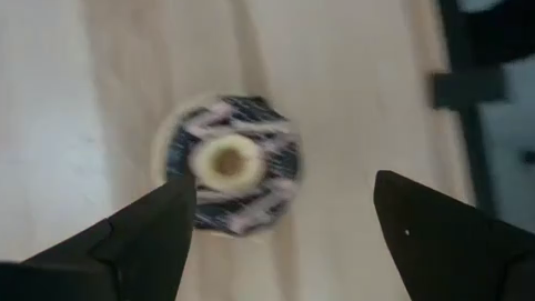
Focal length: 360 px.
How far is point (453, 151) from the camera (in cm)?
25.0
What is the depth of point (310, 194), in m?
0.23
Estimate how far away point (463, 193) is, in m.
0.25
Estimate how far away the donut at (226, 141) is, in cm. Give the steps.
True span ≈ 9.0 cm
Edge pixels: (152, 166), (301, 166)
Span in pixels = 301 - 152 = 149 px
Distance = focal length · true span / span in pixels = 360 · 9.0 / 149 = 21.7 cm
